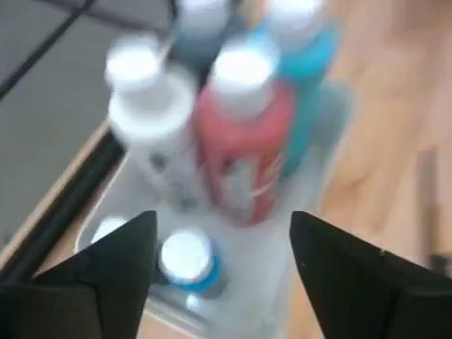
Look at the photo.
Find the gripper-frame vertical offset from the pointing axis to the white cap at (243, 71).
2 in up
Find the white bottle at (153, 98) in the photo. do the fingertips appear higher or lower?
Lower
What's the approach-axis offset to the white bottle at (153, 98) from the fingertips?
2 in
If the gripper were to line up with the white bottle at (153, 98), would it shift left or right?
Left
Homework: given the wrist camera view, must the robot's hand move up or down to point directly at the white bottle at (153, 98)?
Up
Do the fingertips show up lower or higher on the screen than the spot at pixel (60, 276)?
Higher
